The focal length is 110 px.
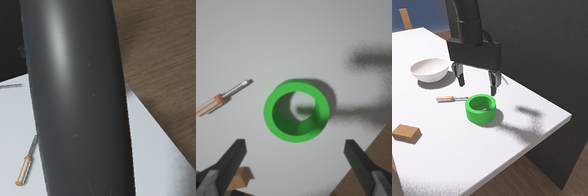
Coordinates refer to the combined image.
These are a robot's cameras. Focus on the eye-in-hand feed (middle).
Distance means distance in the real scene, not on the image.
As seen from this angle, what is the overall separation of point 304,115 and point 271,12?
18.6 cm

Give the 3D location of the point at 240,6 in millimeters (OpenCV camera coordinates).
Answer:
(-84, -142, 167)

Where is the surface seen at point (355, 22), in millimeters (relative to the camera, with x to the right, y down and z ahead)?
(100, -121, 172)

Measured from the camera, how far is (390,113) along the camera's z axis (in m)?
0.216

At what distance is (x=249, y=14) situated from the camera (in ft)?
0.560

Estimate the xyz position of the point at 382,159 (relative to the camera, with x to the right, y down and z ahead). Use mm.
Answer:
(1152, 806, 1394)

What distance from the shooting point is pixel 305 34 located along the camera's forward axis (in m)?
0.177

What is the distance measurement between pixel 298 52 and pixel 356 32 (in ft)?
0.330

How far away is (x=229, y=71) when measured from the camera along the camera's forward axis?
196mm

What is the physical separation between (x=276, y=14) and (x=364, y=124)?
0.864 ft

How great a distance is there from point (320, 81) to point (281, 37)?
10.2 centimetres

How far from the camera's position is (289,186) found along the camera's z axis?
0.914ft

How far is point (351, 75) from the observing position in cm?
19.6

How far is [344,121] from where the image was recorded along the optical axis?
0.223 meters

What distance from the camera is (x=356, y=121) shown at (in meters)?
0.223

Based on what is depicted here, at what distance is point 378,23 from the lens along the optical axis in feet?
0.563
